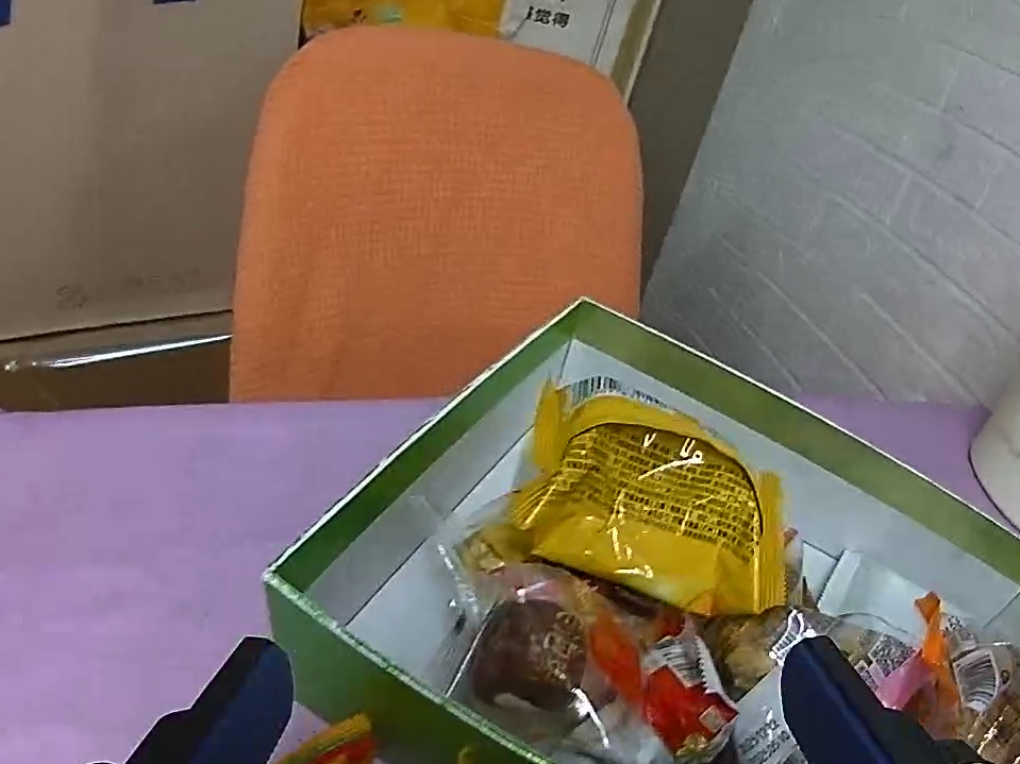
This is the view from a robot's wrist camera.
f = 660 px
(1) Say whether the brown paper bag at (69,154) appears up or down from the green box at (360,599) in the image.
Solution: Up.
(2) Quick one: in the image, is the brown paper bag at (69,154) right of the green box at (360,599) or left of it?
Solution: Left.
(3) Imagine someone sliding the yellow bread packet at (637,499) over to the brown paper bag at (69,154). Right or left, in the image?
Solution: Left.
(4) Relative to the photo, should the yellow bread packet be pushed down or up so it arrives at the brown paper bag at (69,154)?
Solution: Up.
